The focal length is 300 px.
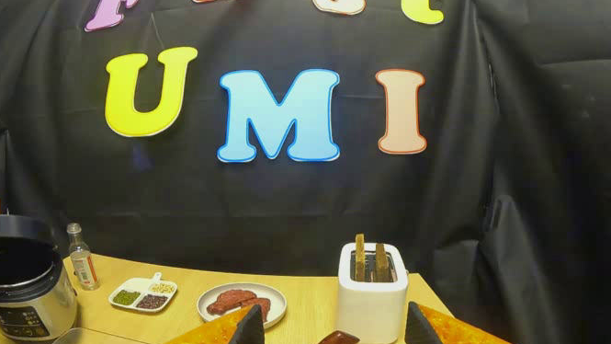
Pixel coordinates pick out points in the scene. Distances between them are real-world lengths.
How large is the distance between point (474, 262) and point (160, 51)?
1.318 meters

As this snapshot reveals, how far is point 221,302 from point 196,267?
1.103 feet

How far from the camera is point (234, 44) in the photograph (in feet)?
2.796

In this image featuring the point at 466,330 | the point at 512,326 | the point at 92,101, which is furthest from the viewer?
the point at 92,101

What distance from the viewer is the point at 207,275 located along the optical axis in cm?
75.0

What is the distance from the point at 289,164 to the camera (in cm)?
88.7

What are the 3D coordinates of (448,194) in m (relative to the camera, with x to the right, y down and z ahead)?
(0.481, 0.083, 0.905)

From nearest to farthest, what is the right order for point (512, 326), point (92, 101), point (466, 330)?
point (466, 330) → point (512, 326) → point (92, 101)

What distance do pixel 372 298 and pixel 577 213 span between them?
1.953ft

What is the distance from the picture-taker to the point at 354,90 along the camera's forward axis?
2.940 ft

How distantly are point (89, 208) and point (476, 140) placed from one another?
135.0 cm

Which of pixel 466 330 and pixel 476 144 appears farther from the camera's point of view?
pixel 476 144

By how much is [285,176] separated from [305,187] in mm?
72

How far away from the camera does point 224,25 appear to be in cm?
84.3

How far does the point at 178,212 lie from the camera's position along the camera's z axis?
0.858m

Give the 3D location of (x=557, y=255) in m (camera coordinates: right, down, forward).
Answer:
(0.663, 0.245, 0.535)

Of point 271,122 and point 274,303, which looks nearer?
point 274,303

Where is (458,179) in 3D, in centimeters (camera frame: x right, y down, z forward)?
(51.3, 2.6, 89.2)

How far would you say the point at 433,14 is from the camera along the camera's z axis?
3.025ft

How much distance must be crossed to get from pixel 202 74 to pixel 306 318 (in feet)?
2.706

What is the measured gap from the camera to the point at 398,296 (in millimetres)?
418

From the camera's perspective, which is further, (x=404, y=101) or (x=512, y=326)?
(x=404, y=101)

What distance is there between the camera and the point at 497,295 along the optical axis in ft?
2.187
